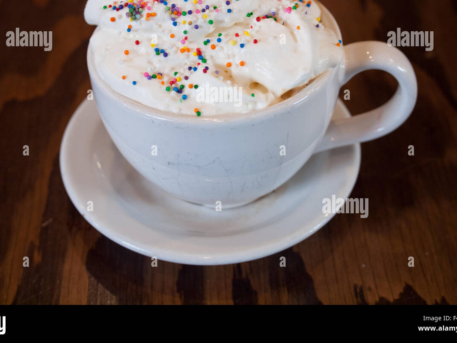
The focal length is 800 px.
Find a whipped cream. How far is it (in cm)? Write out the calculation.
Position in the image: (208, 31)
Edges: (86, 20), (339, 42)
Apparent span = √((339 − 86)² + (42 − 20)²) = 254 px
Actual span ≈ 10.6 cm
Depth = focal length × actual span / apparent span = 800 × 10.6 / 254 = 33.4 cm
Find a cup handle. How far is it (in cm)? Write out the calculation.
Position in the image: (383, 112)
Edges: (346, 144), (395, 48)
Apparent span = √((395 − 346)² + (144 − 48)²) = 108 px
Actual span ≈ 4.9 cm
Depth = focal length × actual span / apparent span = 800 × 4.9 / 108 = 36.3 cm
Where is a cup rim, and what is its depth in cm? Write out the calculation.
Position in the image: (220, 117)
Edges: (113, 99), (333, 73)
Apparent span = √((333 − 113)² + (99 − 73)²) = 222 px
Actual span ≈ 8.8 cm
Depth = focal length × actual span / apparent span = 800 × 8.8 / 222 = 31.7 cm
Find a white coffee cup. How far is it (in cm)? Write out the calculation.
Position in the image: (256, 133)
Edges: (127, 158), (416, 91)
Apparent span = √((416 − 127)² + (158 − 91)²) = 297 px
Actual span ≈ 12.4 cm
Depth = focal length × actual span / apparent span = 800 × 12.4 / 297 = 33.4 cm
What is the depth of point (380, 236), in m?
0.368
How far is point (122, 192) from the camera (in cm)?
37.3
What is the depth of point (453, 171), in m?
0.398
